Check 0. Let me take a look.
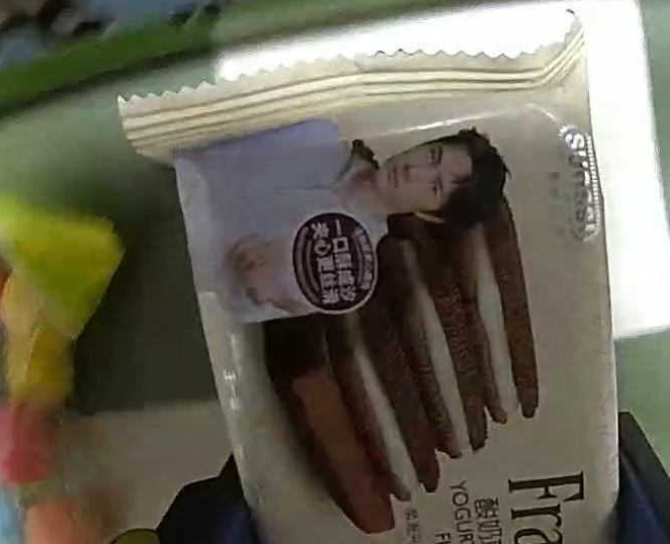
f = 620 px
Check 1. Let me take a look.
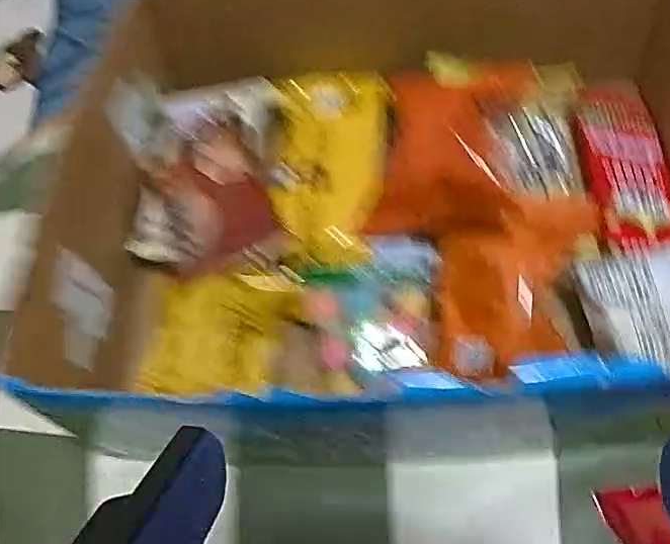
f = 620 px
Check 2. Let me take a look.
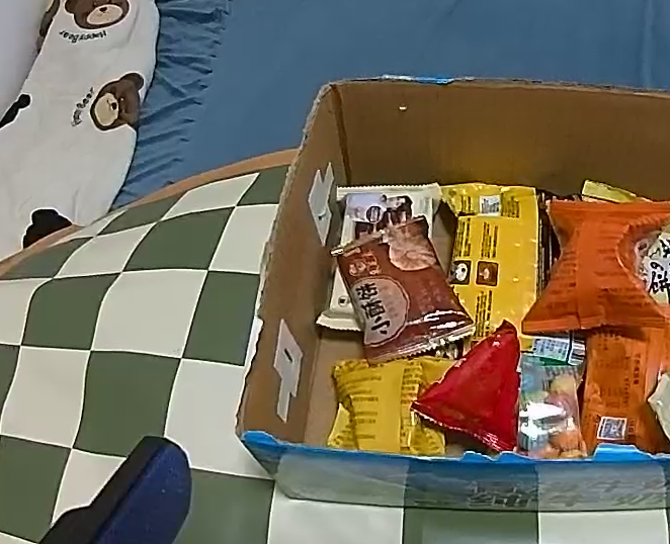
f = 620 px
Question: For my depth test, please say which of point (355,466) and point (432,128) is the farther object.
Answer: Of point (355,466) and point (432,128), the one with the larger depth is point (432,128).

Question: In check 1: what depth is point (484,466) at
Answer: Seen from the camera, point (484,466) lies at a depth of 277 mm.

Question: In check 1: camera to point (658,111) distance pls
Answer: From where the picture was taken, point (658,111) is about 345 mm away.

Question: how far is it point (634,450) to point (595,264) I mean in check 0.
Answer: Measured in 3D, the distance from point (634,450) to point (595,264) is 34 mm.

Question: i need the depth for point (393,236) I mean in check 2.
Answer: Seen from the camera, point (393,236) lies at a depth of 399 mm.

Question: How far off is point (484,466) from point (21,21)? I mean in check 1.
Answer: The actual distance between point (21,21) and point (484,466) is close to 1277 mm.

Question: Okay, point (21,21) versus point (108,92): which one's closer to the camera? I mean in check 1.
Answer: Of point (21,21) and point (108,92), the one in front from the camera's view is point (108,92).

